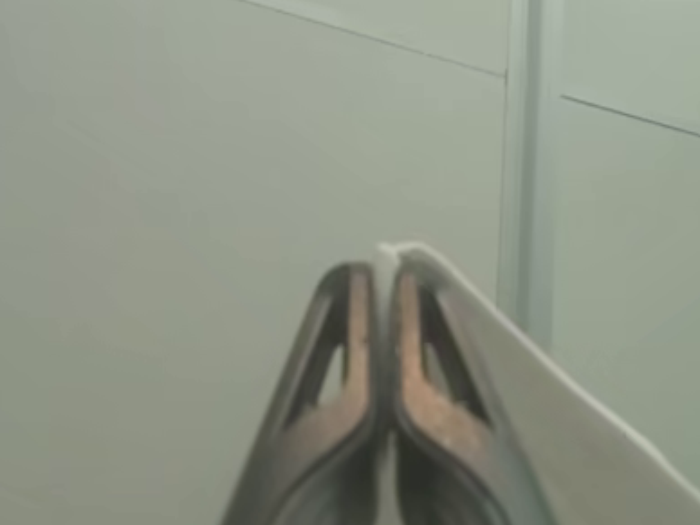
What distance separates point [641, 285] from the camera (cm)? 98.9
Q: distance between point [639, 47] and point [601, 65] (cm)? 6.7
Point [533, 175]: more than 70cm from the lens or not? yes
